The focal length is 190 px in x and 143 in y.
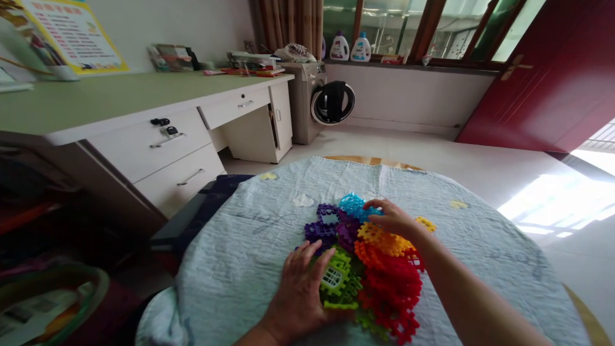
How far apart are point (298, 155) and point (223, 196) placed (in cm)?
114.0

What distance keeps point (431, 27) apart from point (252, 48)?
158.8 centimetres

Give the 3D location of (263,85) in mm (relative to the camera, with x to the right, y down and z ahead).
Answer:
(-225, -597, 956)

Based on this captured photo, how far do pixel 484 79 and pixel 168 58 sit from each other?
98.93 inches

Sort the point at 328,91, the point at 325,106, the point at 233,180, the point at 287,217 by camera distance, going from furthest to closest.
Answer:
the point at 325,106
the point at 328,91
the point at 233,180
the point at 287,217

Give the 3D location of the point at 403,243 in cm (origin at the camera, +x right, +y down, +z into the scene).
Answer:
(20.8, 20.0, 41.1)

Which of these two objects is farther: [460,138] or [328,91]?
[460,138]

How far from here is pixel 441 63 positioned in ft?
4.888

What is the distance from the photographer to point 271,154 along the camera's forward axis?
1487 millimetres

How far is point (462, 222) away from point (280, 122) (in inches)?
46.06

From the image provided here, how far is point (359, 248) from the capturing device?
39.2cm

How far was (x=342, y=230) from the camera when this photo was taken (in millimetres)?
446

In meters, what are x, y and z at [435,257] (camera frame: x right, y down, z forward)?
(0.200, 0.176, 0.295)

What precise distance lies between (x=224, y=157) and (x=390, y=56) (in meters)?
1.947

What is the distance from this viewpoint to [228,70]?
108.3 centimetres

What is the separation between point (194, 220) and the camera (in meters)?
0.568

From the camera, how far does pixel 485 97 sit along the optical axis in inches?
57.21

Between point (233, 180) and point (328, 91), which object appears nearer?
point (233, 180)

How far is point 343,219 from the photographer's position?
0.492m

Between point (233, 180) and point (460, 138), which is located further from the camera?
point (460, 138)

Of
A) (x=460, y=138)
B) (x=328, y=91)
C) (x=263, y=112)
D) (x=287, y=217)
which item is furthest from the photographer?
(x=460, y=138)

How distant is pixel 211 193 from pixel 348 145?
1430 mm

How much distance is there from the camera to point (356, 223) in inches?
18.59
